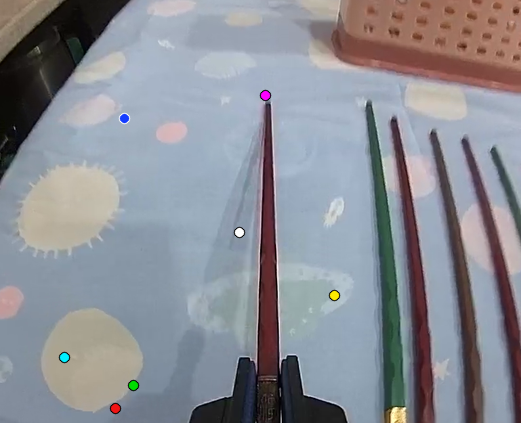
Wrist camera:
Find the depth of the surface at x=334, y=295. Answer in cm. roughly 18.7 centimetres
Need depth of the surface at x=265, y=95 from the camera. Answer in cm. roughly 28.1 centimetres
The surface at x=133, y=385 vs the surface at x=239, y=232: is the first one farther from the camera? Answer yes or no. no
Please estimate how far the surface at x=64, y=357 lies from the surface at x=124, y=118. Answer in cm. roughly 16.3 centimetres
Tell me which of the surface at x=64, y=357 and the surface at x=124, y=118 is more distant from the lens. the surface at x=124, y=118
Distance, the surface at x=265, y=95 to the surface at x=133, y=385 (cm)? roughly 20.5 centimetres
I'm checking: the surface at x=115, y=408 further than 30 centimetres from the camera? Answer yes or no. no
